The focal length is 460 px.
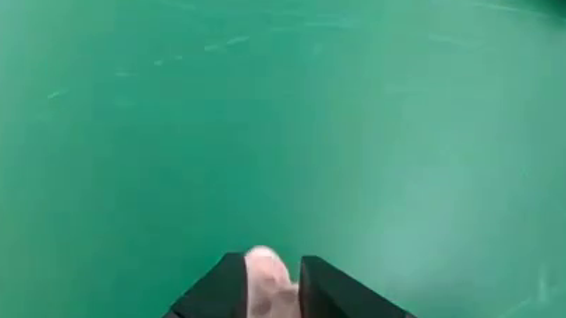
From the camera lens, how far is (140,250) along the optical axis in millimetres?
117

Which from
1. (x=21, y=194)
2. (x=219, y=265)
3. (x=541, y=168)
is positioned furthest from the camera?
(x=541, y=168)

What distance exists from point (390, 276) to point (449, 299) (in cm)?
1.6

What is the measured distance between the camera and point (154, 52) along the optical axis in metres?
0.13

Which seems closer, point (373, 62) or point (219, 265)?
point (219, 265)

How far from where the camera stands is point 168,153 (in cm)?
12.4

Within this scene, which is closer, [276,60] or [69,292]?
[69,292]

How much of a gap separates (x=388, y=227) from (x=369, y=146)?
0.076 ft

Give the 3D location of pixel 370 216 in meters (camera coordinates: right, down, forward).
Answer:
(0.023, 0.016, 0.126)

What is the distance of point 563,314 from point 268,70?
10.4cm

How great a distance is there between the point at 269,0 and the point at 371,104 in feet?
0.14

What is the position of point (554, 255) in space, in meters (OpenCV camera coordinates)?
(0.073, 0.027, 0.130)

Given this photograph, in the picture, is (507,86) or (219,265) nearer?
(219,265)

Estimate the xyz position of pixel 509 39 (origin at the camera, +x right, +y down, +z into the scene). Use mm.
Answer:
(67, -35, 146)

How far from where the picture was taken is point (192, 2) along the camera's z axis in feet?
0.45

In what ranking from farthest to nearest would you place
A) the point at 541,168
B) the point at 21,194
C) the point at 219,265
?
the point at 541,168 > the point at 21,194 > the point at 219,265

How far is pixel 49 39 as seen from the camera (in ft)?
0.42

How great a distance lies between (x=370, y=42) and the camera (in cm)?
14.0

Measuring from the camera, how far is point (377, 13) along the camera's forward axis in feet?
0.47

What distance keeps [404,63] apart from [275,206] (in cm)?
5.7

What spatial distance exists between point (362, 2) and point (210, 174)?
0.07 metres

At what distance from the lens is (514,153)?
0.14 meters

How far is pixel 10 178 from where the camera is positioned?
4.57 inches
